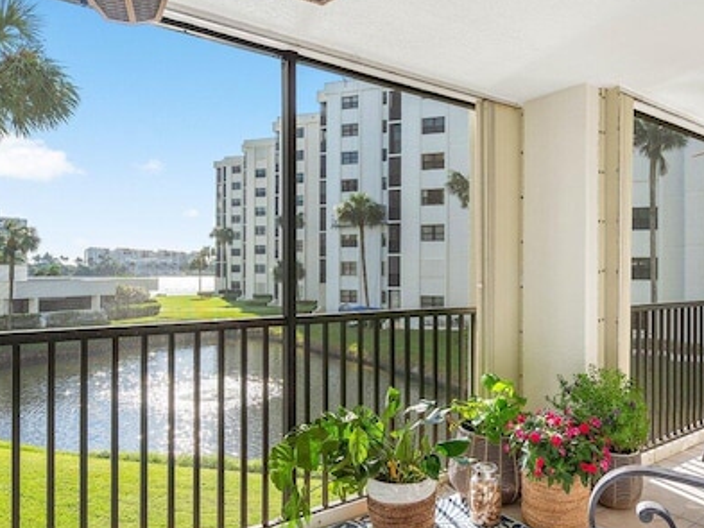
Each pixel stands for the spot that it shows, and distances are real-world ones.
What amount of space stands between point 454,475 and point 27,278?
3964mm

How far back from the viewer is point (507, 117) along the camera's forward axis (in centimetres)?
344

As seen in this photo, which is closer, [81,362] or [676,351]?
[81,362]

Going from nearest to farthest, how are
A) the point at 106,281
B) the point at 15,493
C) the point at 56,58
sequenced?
1. the point at 15,493
2. the point at 106,281
3. the point at 56,58

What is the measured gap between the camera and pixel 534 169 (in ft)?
11.0

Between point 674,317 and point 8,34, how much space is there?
6.13 meters

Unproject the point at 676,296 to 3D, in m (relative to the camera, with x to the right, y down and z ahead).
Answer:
(4.79, 0.48, 7.05)

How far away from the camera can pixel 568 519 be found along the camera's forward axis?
7.97ft

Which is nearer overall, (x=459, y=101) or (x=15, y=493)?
(x=15, y=493)

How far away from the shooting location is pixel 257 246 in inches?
217

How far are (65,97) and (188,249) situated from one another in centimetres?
201

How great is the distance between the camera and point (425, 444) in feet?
8.81

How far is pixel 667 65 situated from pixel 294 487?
117 inches

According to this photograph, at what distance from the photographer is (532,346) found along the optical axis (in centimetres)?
334

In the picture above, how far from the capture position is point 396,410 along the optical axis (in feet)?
8.99

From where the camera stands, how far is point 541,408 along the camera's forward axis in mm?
3248

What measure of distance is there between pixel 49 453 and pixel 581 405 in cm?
243

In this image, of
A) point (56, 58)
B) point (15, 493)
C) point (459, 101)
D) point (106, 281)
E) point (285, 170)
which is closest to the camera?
point (15, 493)

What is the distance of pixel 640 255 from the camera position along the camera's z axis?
6.51m

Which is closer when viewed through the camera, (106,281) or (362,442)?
(362,442)

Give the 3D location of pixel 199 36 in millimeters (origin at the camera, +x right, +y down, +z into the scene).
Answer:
(-694, -1074, 2640)

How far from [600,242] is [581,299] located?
0.40 meters

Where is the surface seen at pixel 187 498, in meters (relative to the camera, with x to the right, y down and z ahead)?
(-1.46, 2.15, 5.09)
